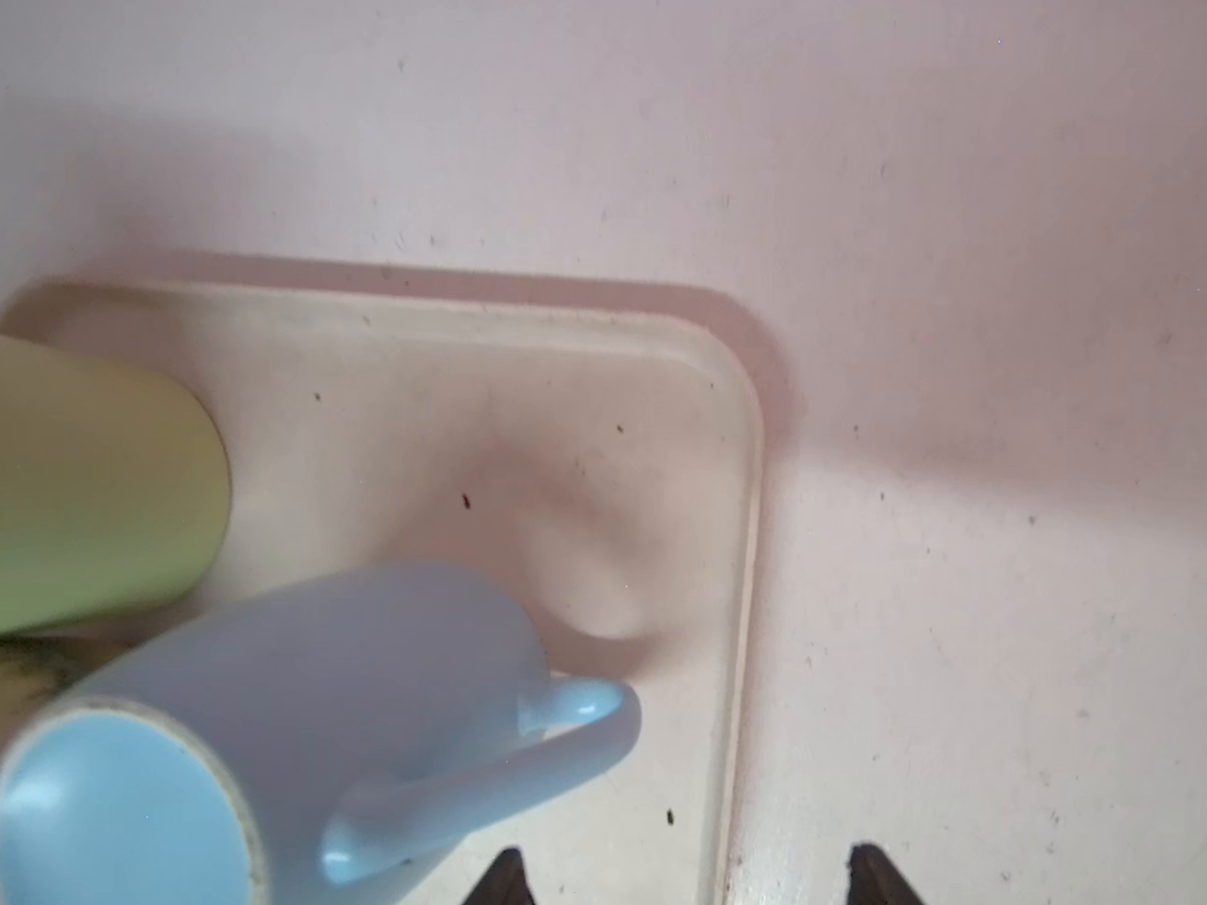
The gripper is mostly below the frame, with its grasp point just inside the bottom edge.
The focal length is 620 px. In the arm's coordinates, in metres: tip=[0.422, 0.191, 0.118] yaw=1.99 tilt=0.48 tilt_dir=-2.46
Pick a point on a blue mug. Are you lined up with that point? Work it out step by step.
Blue mug: at (225, 801)
Spot straight below the gripper: (714, 695)
Offset right in the picture: about -0.074 m
Offset up in the picture: about 0.009 m, after correcting for the viewing angle (in raw pixels, the point is below the landing spot)
Picture right, in the arm's axes = (cos(yaw), sin(yaw)) = (cos(1.99), sin(1.99)) = (-0.407, 0.913)
Picture up, in the arm's axes = (-sin(yaw), cos(yaw)) = (-0.913, -0.407)
Move = offset right * picture right + offset up * picture up = -0.074 * (-0.407, 0.913) + 0.009 * (-0.913, -0.407) = (0.022, -0.071) m
Target = tip + move = (0.422, 0.191) + (0.022, -0.071) = (0.444, 0.120) m
Distance to move = sqrt(0.022^2 + (-0.071)^2) = 0.074 m
Lined up (within 0.02 m)? 0.074 >= 0.02, so no
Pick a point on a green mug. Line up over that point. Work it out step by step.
Green mug: at (28, 471)
Spot straight below the gripper: (714, 695)
Offset right in the picture: about -0.165 m
Offset up in the picture: about 0.065 m
Picture right, in the arm's axes = (cos(yaw), sin(yaw)) = (cos(1.99), sin(1.99)) = (-0.407, 0.913)
Picture up, in the arm's axes = (-sin(yaw), cos(yaw)) = (-0.913, -0.407)
Move = offset right * picture right + offset up * picture up = -0.165 * (-0.407, 0.913) + 0.065 * (-0.913, -0.407) = (0.008, -0.177) m
Target = tip + move = (0.422, 0.191) + (0.008, -0.177) = (0.430, 0.014) m
Distance to move = sqrt(0.008^2 + (-0.177)^2) = 0.177 m
Lined up before the move (within 0.02 m)? 0.177 >= 0.02, so no
